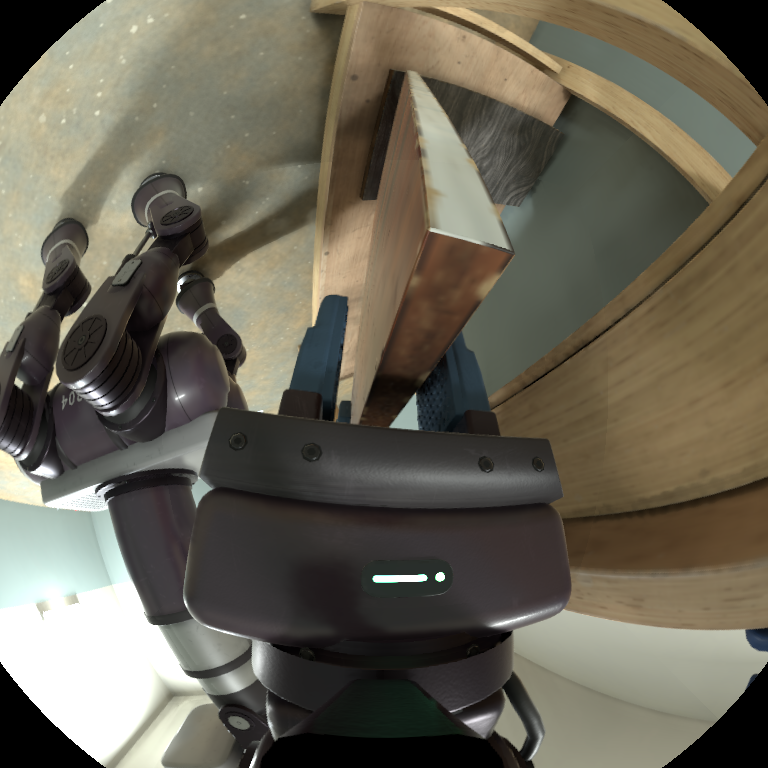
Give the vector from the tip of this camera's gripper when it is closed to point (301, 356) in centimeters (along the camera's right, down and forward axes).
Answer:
(-2.6, 1.4, -4.2)

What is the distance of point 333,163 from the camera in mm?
382

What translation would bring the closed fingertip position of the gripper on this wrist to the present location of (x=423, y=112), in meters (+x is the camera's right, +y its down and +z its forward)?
(0.017, -0.095, -0.047)

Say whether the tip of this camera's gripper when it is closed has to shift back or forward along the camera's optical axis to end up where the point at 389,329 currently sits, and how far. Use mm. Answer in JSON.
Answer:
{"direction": "back", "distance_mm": 58}

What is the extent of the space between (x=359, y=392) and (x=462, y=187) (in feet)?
0.425

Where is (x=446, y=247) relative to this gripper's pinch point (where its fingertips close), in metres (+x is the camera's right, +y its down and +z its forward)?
(0.010, -0.001, -0.085)

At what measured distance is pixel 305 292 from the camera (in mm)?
1020

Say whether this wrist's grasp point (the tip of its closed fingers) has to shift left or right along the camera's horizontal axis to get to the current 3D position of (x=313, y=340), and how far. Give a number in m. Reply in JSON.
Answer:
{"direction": "left", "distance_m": 0.024}

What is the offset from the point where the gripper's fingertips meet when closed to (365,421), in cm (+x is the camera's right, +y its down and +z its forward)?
(-1.0, 4.1, 1.3)

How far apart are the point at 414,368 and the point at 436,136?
78 mm

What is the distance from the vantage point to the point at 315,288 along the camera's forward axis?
75.7 cm

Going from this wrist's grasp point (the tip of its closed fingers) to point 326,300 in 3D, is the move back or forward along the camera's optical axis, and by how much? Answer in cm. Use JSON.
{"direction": "back", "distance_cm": 2.2}

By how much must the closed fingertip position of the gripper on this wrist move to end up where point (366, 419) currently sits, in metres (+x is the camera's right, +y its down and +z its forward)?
(-0.009, 0.040, 0.010)

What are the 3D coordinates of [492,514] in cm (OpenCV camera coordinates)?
(2.6, 3.1, 6.0)

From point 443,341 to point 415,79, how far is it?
0.303 metres

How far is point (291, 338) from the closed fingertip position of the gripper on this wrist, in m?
1.216

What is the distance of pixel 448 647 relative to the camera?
1.51 inches

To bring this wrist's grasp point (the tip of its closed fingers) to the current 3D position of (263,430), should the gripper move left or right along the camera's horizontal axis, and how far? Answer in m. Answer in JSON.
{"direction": "left", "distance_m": 0.029}

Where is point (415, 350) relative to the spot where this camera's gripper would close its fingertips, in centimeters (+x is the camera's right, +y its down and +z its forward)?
(0.8, 1.3, -5.2)

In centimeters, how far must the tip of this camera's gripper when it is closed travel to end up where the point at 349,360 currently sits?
103.4
